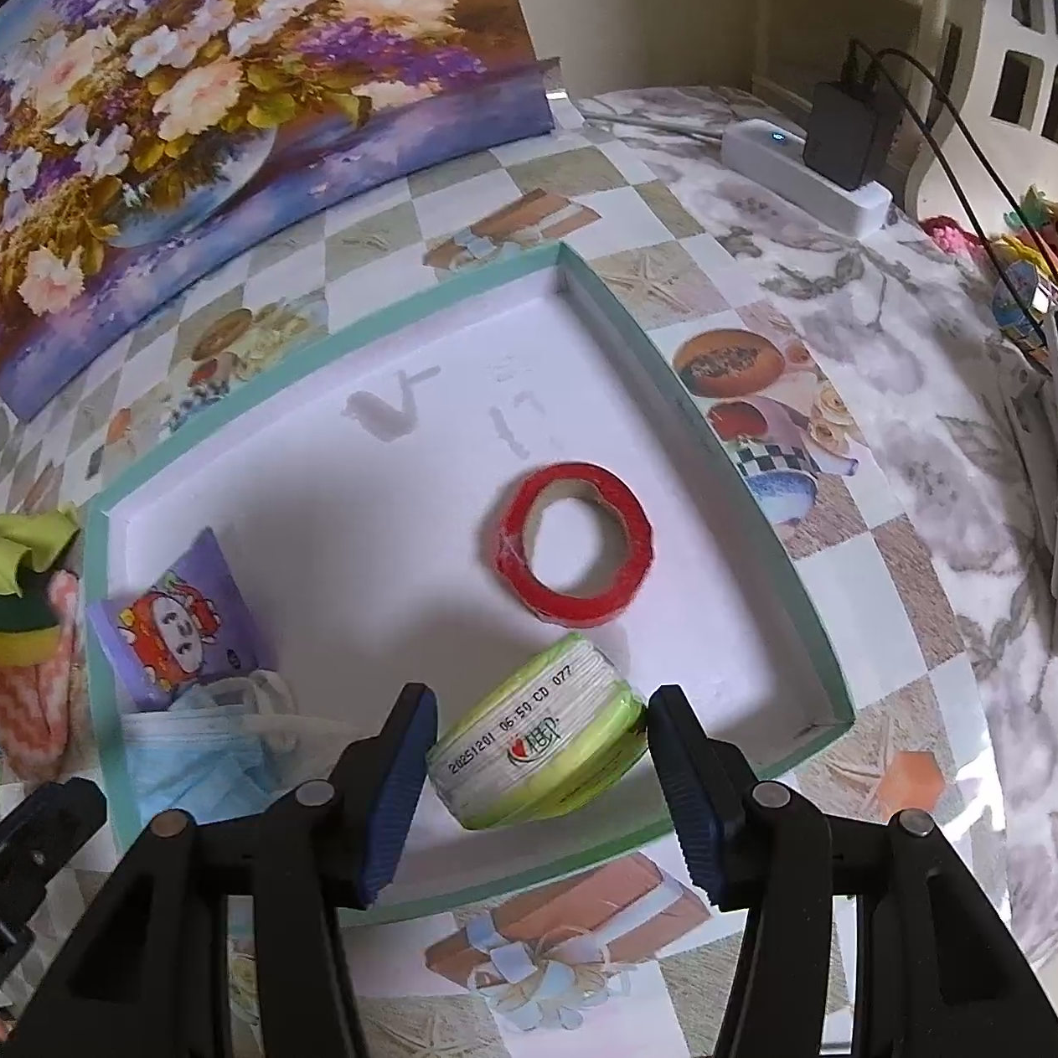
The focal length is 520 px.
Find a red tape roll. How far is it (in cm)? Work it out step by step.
Location: (561, 481)
Edge pixels: (537, 614), (612, 474)
Apparent size = √((612 - 537)² + (614 - 474)²) = 159 px
True size ≈ 5.5 cm
Distance from the camera = focal length × true size / apparent size = 520 × 5.5 / 159 = 18.0 cm
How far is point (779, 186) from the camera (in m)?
0.237
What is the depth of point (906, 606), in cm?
16.0
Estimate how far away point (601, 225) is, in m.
0.245
